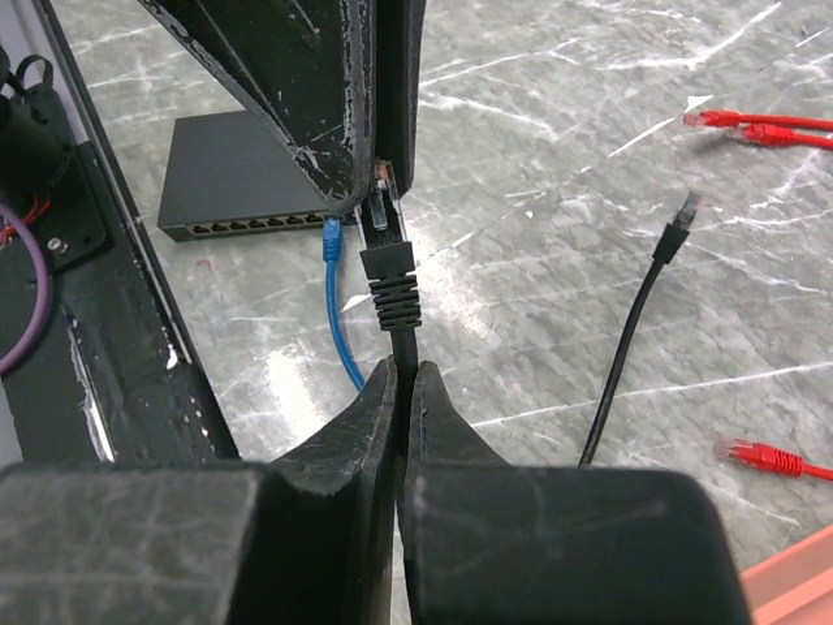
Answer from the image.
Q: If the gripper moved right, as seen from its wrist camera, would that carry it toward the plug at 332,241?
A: no
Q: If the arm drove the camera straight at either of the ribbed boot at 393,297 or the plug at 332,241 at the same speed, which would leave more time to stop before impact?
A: the plug
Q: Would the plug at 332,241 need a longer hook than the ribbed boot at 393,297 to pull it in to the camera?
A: yes
